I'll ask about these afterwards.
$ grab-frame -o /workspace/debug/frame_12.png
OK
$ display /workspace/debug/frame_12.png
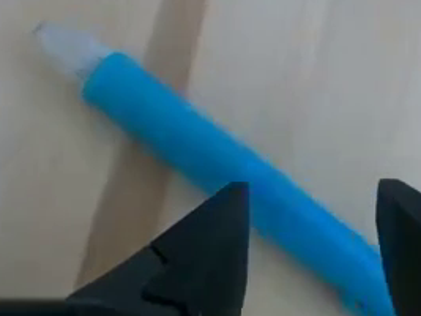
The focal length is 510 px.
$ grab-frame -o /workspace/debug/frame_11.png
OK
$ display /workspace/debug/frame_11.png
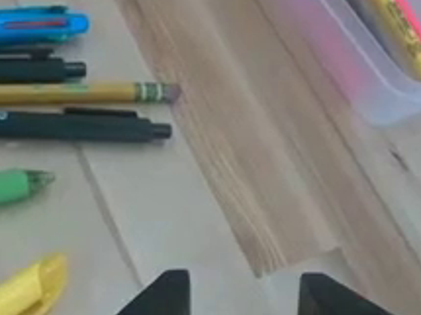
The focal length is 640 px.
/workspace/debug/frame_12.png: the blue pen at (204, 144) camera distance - 12.2 cm
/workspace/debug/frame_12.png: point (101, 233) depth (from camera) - 12.5 cm
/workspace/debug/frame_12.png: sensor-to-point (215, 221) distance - 8.5 cm
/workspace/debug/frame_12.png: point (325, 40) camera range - 14.3 cm
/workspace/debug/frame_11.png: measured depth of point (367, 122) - 31.2 cm
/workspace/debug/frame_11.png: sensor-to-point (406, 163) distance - 30.8 cm
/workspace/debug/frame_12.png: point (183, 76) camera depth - 13.1 cm
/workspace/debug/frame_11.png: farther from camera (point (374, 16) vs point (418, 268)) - point (374, 16)
